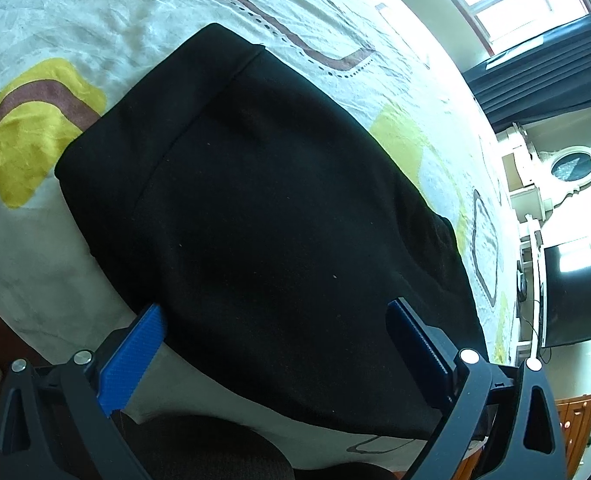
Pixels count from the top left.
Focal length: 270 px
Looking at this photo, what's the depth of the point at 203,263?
11.1 cm
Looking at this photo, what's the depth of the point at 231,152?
12.6 cm
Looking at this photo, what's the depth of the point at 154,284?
9.7 cm
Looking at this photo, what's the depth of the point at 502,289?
53.7 cm
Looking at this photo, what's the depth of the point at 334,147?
16.7 cm
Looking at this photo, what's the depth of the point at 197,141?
11.7 cm
